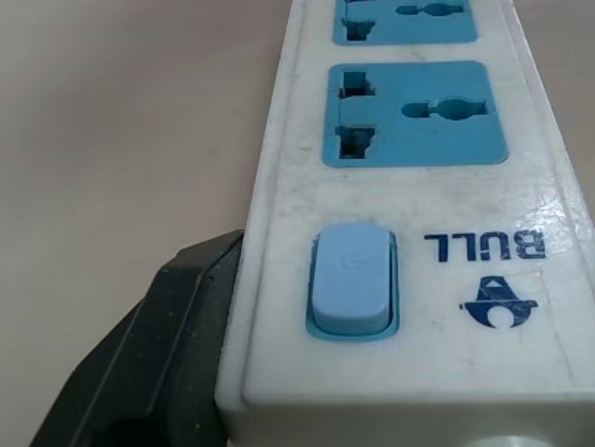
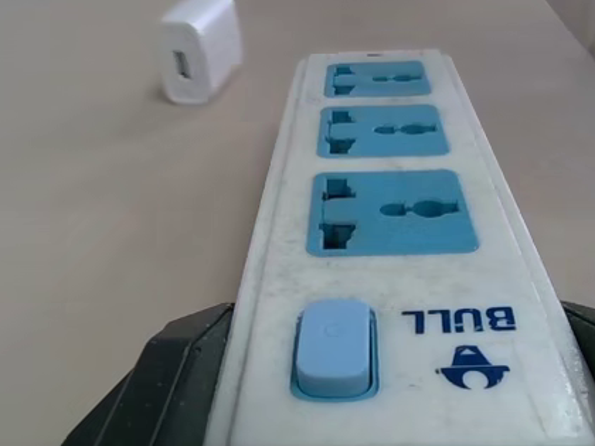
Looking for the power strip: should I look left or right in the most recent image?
right

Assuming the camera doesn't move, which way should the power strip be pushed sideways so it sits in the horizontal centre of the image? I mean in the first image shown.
left

